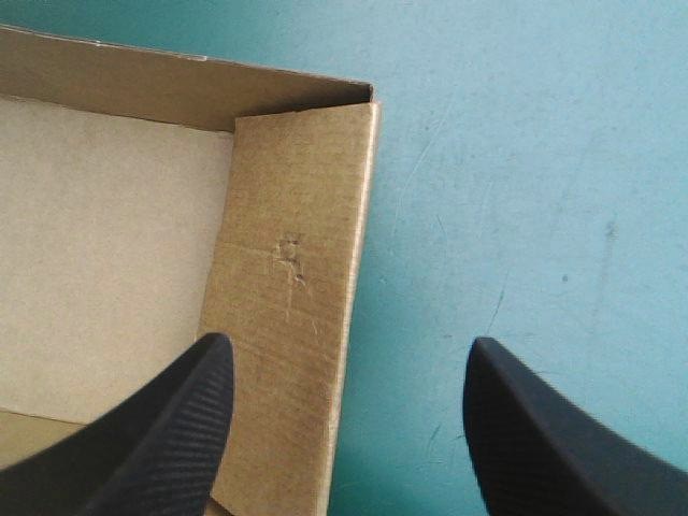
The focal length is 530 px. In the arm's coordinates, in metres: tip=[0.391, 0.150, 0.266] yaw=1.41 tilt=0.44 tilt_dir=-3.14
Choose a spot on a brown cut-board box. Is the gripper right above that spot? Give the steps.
Brown cut-board box: at (142, 246)
Going straight down, the gripper lands at: (368, 312)
Offset right in the image ≈ -0.129 m
Offset up in the image ≈ 0.036 m
Image right, in the arm's axes = (cos(yaw), sin(yaw)) = (cos(1.41), sin(1.41)) = (0.160, 0.987)
Image up, in the arm's axes = (-sin(yaw), cos(yaw)) = (-0.987, 0.160)
Move = offset right × image right + offset up × image up = -0.129 × (0.160, 0.987) + 0.036 × (-0.987, 0.160) = (-0.056, -0.122) m
Target = tip + move = (0.391, 0.150) + (-0.056, -0.122) = (0.335, 0.028) m
Distance to move = √((-0.056)² + (-0.122)²) = 0.134 m
Lined up (within 0.02 m)? 0.134 ≥ 0.02, so no
